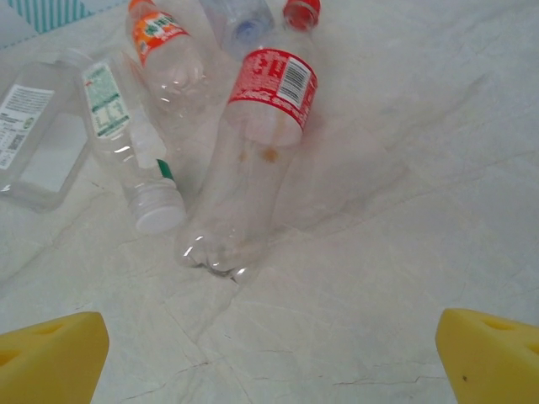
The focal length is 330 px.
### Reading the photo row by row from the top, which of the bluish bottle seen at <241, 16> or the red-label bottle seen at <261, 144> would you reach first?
the bluish bottle

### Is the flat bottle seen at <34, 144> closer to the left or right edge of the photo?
left

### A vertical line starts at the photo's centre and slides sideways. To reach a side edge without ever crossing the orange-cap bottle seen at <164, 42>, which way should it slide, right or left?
right

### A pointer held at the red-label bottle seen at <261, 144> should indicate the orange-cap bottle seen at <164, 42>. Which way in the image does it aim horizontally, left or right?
left

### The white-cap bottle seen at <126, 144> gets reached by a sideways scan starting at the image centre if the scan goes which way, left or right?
left

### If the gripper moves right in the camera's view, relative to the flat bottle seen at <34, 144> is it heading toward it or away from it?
away from it

